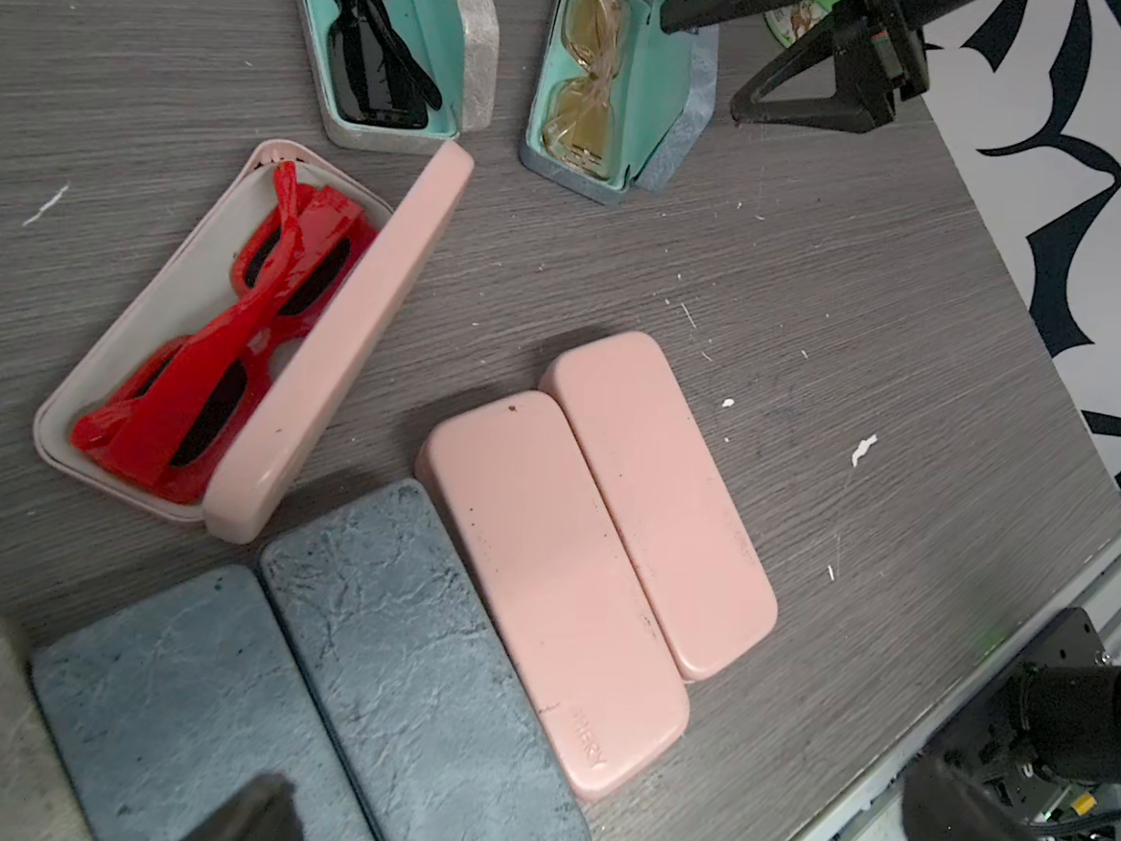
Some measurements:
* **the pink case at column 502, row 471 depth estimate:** 283 millimeters.
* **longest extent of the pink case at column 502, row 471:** 162 millimeters.
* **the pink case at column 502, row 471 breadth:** 66 millimeters.
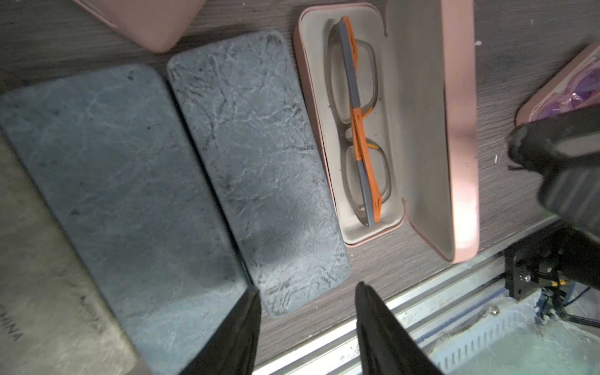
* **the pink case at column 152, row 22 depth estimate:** 88 millimeters.
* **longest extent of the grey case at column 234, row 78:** 152 millimeters.
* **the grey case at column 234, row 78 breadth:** 62 millimeters.
